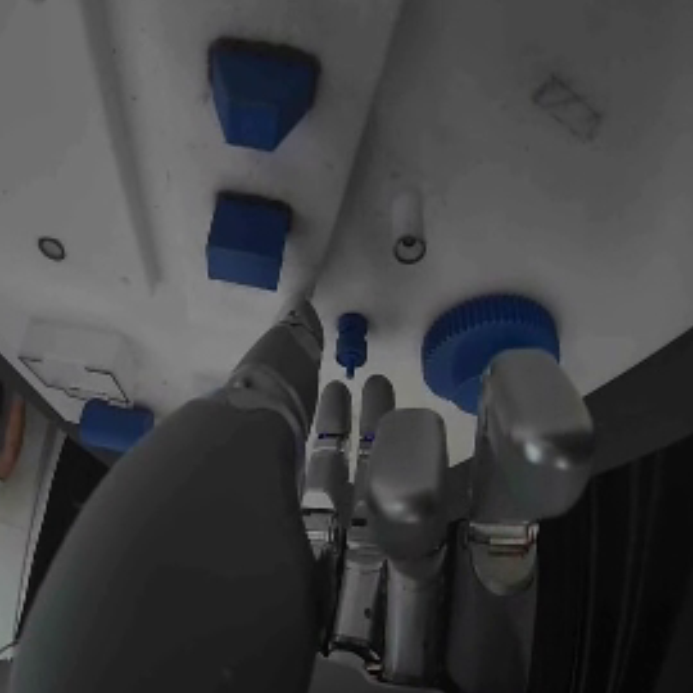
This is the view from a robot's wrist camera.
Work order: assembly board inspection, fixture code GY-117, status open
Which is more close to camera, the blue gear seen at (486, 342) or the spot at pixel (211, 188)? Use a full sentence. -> Comparing how far the blue gear seen at (486, 342) and the spot at pixel (211, 188) are from the camera, the nearer is the spot at pixel (211, 188).
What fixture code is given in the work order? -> The fixture code is GY-117.
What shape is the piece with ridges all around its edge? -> It is round, like a disc.
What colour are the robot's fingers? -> Grey
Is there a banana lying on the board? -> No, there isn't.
